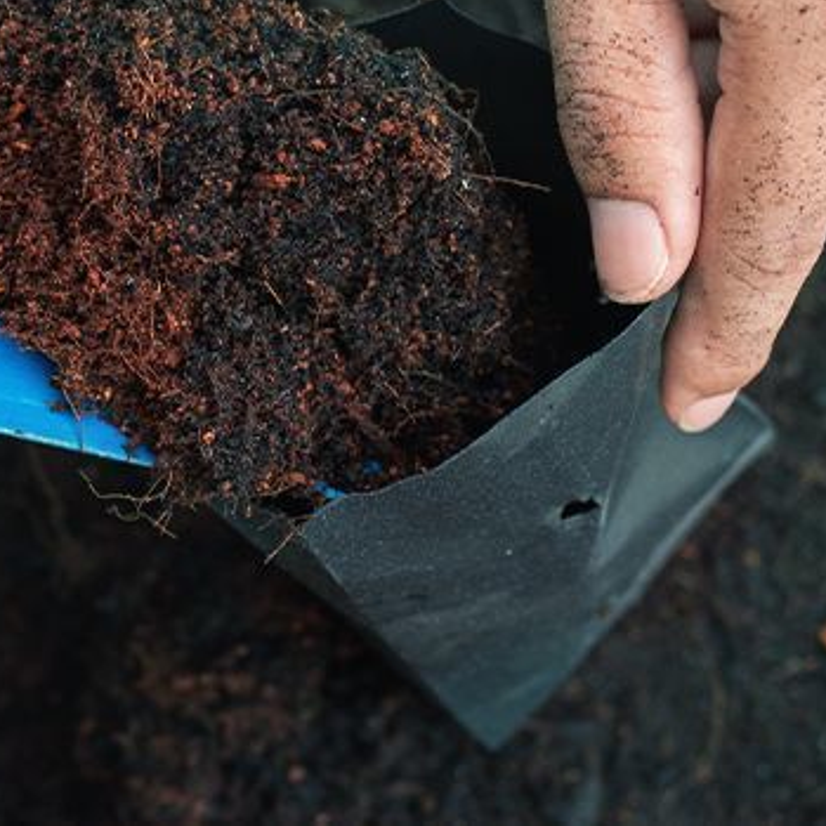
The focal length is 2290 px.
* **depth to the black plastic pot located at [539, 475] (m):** 0.327
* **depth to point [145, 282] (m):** 0.315
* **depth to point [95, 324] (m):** 0.319
